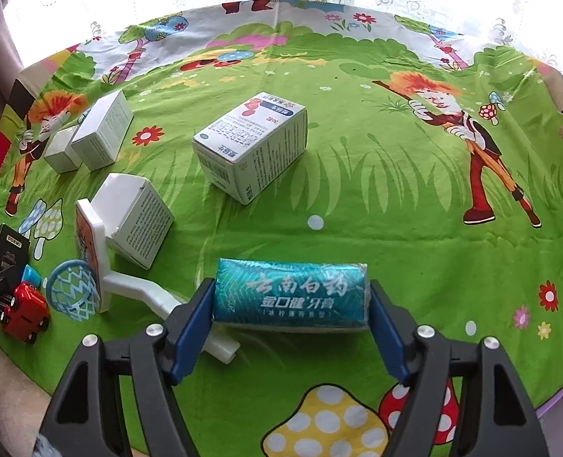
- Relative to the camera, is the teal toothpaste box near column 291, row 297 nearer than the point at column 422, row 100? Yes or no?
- Yes.
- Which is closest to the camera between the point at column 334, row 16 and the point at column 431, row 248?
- Depth-wise, of the point at column 334, row 16 and the point at column 431, row 248, the nearer is the point at column 431, row 248.
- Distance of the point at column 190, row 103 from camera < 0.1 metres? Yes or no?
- No.
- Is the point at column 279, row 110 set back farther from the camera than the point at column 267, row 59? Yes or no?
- No.
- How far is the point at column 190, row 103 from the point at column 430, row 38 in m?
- The actual distance between the point at column 190, row 103 and the point at column 430, row 38 is close to 0.457 metres.
